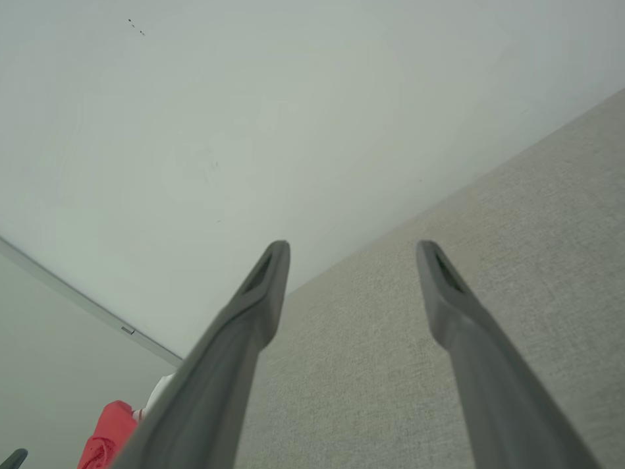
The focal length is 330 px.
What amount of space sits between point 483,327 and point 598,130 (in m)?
0.37

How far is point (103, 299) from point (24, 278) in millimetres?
199

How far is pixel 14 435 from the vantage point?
75.5 cm

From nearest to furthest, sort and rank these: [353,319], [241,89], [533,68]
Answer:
[353,319]
[533,68]
[241,89]

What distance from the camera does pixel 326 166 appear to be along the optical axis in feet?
2.12

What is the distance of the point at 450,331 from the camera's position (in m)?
0.08

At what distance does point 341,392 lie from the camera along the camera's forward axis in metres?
0.29

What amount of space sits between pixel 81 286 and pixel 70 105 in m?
0.56

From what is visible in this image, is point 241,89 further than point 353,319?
Yes

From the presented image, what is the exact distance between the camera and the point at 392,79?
53.2 cm

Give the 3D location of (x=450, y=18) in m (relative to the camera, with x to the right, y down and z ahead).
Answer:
(0.213, -0.335, 0.467)

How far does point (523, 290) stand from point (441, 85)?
419mm

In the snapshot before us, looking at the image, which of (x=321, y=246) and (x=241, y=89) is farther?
(x=321, y=246)

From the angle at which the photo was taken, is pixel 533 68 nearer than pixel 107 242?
Yes

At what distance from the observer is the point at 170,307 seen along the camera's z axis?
0.99 m

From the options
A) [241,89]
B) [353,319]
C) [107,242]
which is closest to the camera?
[353,319]

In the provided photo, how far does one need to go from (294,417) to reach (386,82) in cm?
51.3

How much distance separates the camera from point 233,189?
2.367 ft

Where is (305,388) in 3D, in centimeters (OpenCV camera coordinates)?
(-0.6, 16.0, 33.5)

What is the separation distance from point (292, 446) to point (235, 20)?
0.61m

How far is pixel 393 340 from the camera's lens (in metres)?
0.29

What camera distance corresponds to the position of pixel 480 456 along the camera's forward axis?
5.9cm

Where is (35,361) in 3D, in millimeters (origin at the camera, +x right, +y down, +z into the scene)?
(-699, 321, 860)
